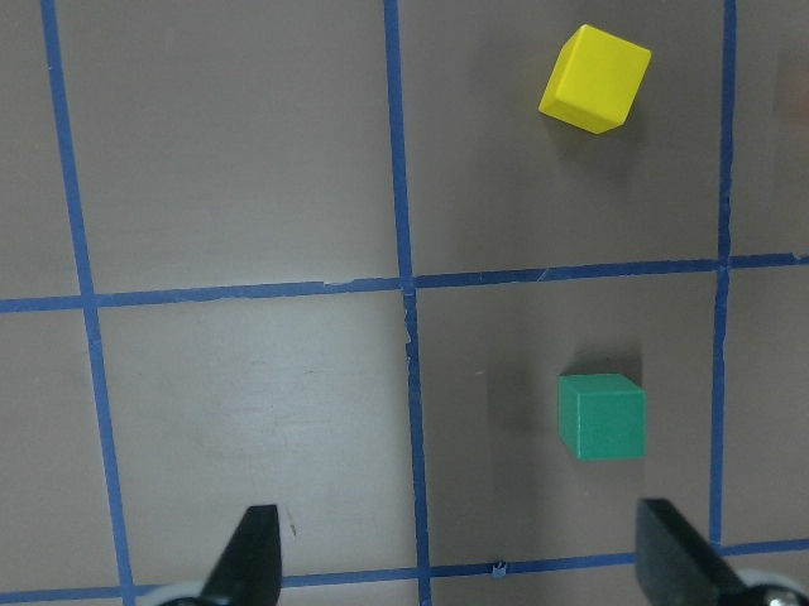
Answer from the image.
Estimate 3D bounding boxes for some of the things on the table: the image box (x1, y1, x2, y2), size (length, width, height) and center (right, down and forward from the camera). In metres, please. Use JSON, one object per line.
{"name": "yellow cube", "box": [538, 24, 651, 134], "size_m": [0.055, 0.054, 0.048], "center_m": [0.125, -0.150, 0.403]}
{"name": "green cube", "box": [559, 374, 646, 460], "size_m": [0.052, 0.051, 0.052], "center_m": [0.142, 0.081, 0.436]}

